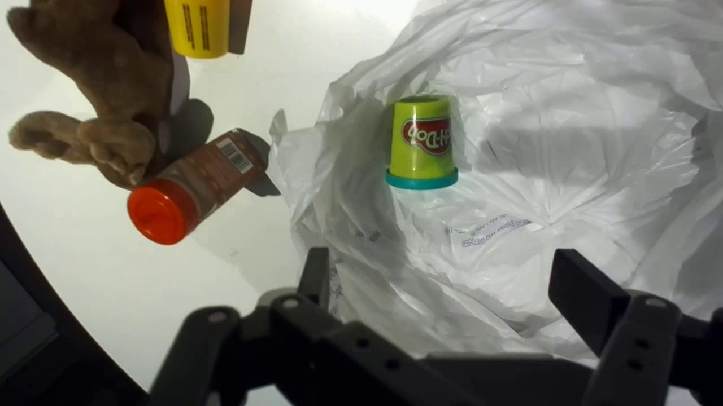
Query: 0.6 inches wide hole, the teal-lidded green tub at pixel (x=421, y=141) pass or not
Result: no
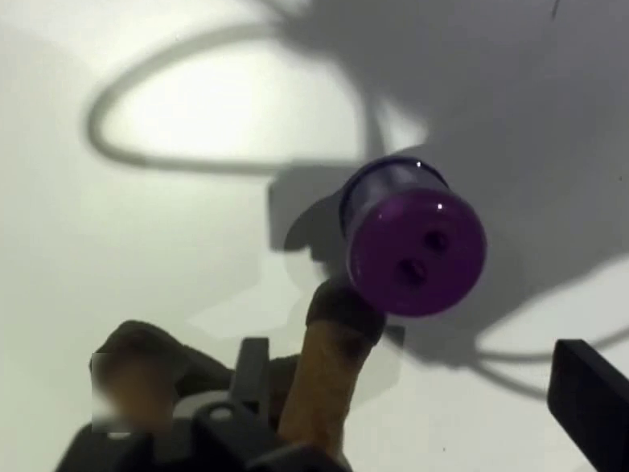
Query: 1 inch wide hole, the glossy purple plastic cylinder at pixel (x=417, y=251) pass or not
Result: no
